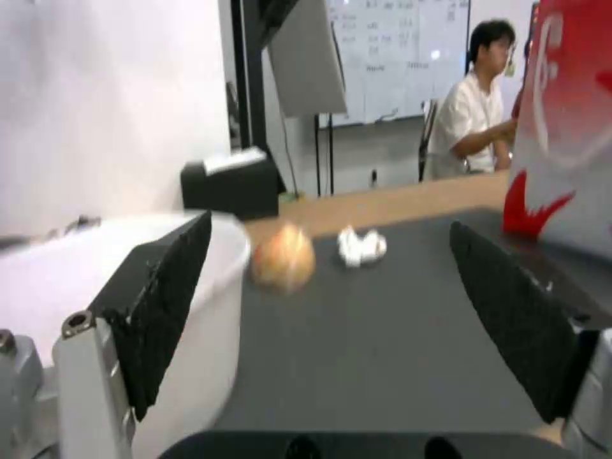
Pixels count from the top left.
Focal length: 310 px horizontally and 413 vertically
depth from camera for pixel x=475, y=90
In m, please. A rough figure will do. Reply in plain English. Relative to the camera, pixel x=475, y=90 sits at a depth of 2.10 m.
I want to know how far pixel x=602, y=361 is from the camera. In m, please. A rough figure will do. Reply in plain English. The distance from the camera to pixel x=602, y=361 is 0.07 m.
Which lies at a shorter distance from the camera: pixel x=395, y=217 or pixel x=109, y=255? Reply in plain English. Of pixel x=395, y=217 and pixel x=109, y=255, the camera is closer to pixel x=109, y=255.
what is distance of pixel x=546, y=315 to the camera
In m, please. A rough figure will do. Reply in plain English. The image puts pixel x=546, y=315 at a depth of 0.08 m.
What's farther from the viewpoint: pixel x=353, y=316 or pixel x=204, y=421? Reply in plain English. Looking at pixel x=353, y=316 and pixel x=204, y=421, the one further back is pixel x=353, y=316.
How far is pixel x=546, y=315 away from pixel x=204, y=421, in m? A rough figure will do. Reply in plain English. Pixel x=546, y=315 and pixel x=204, y=421 are 0.23 m apart.
